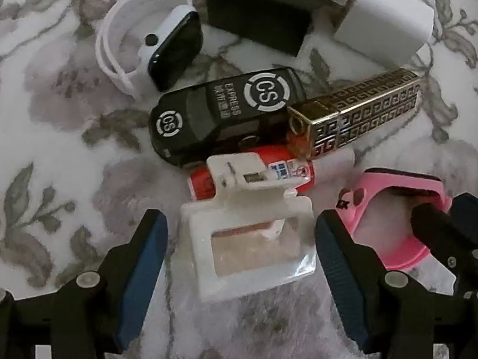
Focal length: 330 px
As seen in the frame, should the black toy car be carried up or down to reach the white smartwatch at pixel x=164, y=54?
Up
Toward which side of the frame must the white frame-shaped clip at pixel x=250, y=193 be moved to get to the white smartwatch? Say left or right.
Left
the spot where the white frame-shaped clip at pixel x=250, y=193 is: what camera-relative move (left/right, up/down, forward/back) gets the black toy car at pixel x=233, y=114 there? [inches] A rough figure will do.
Right: 0 inches, then down: 1 inch, then back: 1 inch
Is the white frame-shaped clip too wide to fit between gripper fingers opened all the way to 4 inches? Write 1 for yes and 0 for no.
0
